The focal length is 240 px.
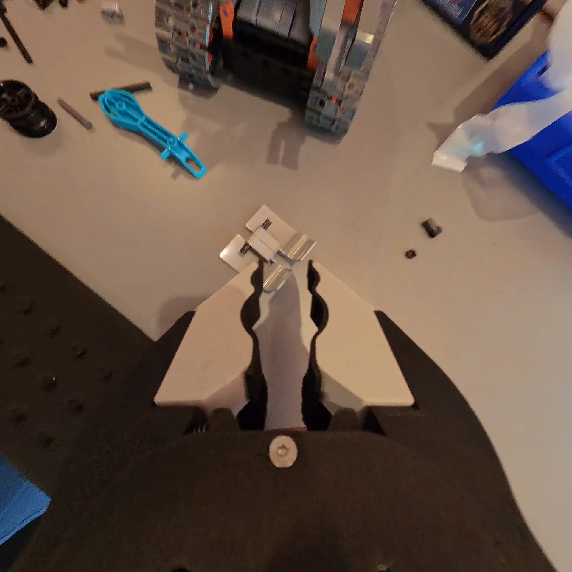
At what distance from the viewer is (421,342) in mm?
192

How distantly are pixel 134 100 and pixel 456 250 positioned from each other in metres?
0.291

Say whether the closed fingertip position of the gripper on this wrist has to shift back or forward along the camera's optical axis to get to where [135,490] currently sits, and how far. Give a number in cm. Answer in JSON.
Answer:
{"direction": "back", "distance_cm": 10.9}

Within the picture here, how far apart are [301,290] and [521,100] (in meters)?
0.224

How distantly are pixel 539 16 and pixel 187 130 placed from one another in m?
0.394

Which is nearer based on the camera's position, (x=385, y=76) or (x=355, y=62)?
(x=355, y=62)

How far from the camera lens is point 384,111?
222 mm

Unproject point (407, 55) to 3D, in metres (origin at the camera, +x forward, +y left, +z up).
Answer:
(0.234, -0.118, 0.224)

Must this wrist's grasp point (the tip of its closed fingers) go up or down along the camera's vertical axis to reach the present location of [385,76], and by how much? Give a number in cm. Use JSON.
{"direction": "up", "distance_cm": 18.4}

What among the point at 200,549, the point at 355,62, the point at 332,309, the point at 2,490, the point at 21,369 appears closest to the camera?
the point at 200,549

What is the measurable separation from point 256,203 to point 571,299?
28.6 cm

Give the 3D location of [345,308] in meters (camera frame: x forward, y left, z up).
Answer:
(0.095, -0.023, -0.009)

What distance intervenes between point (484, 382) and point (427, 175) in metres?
0.181

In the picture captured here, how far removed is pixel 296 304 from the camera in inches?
7.39

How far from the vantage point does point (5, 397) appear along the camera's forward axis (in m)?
0.142

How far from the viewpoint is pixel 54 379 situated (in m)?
0.146

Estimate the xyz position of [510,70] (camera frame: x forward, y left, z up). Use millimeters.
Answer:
(244, -228, 218)

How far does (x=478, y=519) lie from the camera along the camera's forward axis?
0.041 m

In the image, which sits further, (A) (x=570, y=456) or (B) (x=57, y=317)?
(A) (x=570, y=456)

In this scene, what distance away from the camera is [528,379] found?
0.196 m

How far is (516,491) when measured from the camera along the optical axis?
182 millimetres

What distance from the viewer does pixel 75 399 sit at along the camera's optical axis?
0.145 m

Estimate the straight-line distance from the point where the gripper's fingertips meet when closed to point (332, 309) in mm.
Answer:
65

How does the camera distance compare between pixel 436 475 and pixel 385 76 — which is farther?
pixel 385 76

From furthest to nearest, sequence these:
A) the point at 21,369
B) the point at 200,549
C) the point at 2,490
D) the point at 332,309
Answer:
the point at 2,490
the point at 21,369
the point at 332,309
the point at 200,549

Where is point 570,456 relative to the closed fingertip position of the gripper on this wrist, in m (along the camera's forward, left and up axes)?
(0.037, -0.224, -0.149)

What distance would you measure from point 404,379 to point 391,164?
209 millimetres
